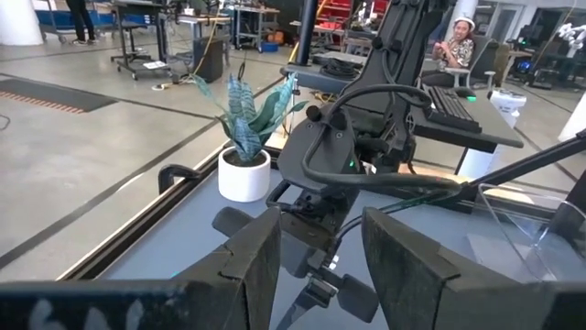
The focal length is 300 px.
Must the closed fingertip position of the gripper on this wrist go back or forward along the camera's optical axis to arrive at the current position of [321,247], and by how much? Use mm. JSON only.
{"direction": "forward", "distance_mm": 143}

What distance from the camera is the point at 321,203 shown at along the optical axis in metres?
0.292

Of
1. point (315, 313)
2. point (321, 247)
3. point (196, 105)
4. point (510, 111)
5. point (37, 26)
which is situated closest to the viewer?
point (321, 247)

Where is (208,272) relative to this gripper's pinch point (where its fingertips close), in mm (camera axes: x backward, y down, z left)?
(49, 2, 28)

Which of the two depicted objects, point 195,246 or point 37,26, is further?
point 37,26

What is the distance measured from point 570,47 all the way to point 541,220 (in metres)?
5.537

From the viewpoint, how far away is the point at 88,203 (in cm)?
174.5

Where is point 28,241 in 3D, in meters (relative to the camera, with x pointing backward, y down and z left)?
(-1.465, 0.367, 1.332)

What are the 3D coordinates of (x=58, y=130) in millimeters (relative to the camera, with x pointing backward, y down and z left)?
(-2504, -319, 2027)

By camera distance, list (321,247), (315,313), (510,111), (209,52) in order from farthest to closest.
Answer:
(209,52)
(510,111)
(315,313)
(321,247)

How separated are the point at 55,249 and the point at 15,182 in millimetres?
778

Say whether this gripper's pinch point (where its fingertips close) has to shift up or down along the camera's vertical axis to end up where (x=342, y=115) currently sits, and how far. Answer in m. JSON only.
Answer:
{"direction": "up", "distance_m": 0.063}

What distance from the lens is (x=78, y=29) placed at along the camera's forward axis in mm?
4742

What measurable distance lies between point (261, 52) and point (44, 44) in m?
3.720

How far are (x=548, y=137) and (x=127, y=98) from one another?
4831mm

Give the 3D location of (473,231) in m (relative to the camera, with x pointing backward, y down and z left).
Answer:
(-0.545, 0.117, -0.330)

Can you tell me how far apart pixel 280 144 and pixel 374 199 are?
0.289 metres

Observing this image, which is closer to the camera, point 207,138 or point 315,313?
point 315,313

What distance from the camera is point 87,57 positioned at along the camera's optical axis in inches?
185.66

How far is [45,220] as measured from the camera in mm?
1600

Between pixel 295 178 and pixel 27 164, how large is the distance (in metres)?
2.580

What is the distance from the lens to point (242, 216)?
0.306 m

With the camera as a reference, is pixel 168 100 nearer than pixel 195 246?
No

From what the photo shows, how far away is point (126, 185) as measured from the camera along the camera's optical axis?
1.945 m

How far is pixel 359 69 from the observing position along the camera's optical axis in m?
1.091

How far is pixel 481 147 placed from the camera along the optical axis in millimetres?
884

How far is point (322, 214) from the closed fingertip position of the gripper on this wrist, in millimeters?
181
